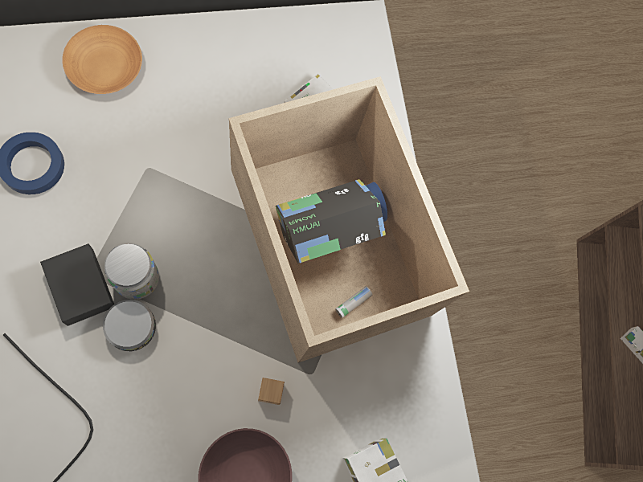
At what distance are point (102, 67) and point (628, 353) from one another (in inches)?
65.39

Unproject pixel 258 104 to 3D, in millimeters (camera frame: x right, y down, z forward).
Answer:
(-122, -265, 1356)

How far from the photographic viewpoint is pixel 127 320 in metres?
1.183

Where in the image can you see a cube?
(271, 391)

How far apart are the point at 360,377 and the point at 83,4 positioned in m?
0.907

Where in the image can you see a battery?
(354, 302)

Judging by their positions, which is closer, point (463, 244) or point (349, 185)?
point (349, 185)

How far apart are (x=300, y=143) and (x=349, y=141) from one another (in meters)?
0.122

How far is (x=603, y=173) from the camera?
8.075ft

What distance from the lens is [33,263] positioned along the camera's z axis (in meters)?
1.226

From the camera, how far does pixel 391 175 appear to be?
1.211m

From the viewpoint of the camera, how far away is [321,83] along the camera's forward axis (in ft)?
4.424

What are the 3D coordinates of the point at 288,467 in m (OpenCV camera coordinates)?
(-0.055, 0.372, 1.146)

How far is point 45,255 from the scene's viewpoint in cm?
123.3

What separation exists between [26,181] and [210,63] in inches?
16.07

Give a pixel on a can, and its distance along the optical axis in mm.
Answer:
[129,325], 1181 mm

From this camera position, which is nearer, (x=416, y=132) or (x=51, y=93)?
(x=51, y=93)

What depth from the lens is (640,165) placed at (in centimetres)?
248.5

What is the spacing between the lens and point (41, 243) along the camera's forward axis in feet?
4.060
